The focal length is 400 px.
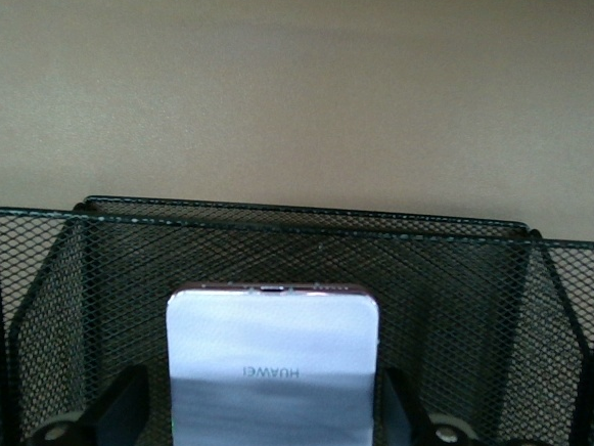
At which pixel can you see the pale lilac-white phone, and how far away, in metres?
(272, 386), 0.134 metres

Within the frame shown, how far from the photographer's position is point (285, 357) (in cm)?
13.3

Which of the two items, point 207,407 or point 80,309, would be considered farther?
point 80,309

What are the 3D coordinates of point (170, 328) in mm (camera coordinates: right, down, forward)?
(-43, 36, 132)

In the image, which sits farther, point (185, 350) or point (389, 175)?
point (389, 175)

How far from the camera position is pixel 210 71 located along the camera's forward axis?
0.205 meters

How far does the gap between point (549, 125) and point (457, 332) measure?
0.410 feet

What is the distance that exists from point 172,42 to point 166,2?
19 millimetres

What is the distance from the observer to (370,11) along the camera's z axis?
205 mm

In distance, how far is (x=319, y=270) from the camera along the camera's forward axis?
216mm

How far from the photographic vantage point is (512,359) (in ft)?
0.736

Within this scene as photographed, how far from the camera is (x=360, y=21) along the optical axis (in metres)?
0.205

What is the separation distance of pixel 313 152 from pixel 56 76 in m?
0.138

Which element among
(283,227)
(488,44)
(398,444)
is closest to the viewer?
(398,444)

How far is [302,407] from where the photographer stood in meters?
0.135

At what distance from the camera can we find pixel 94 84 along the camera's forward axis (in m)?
0.204

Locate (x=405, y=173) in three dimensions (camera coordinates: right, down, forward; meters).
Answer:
(0.059, -0.027, 0.215)

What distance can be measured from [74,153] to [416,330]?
8.27 inches
